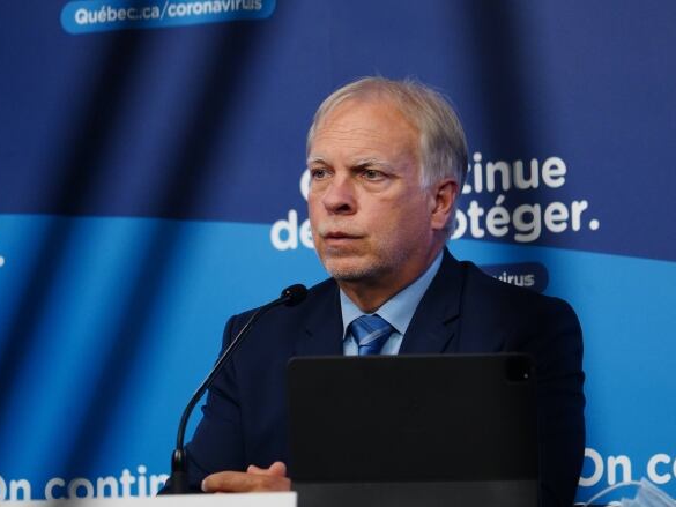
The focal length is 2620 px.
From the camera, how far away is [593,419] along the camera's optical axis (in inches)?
270

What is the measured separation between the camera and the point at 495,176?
7007mm

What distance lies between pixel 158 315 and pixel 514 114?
1.26 metres

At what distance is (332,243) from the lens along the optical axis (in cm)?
543

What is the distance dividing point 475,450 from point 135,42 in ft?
14.5

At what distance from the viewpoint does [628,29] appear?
22.6ft

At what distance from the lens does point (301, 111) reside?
289 inches

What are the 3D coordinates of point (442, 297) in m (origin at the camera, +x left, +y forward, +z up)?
(-0.22, 5.50, -0.09)

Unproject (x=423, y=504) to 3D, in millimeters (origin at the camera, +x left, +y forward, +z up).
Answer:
(-111, 3414, -326)

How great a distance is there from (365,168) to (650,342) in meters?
1.55

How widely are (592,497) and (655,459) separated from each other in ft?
0.64

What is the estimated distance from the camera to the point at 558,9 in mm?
6995

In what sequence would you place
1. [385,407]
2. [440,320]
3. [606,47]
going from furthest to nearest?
1. [606,47]
2. [440,320]
3. [385,407]

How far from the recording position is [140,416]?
757 cm

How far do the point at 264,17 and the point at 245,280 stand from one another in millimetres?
747

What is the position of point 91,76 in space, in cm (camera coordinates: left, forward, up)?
(73, 775, 52)

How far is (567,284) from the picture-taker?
22.6 ft

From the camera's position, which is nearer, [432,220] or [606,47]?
[432,220]

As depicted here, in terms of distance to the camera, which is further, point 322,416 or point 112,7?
point 112,7

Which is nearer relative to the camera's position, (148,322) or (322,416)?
(322,416)

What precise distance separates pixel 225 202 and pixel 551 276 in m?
1.05

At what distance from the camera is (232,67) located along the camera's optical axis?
749 cm

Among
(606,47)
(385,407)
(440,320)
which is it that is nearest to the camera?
(385,407)
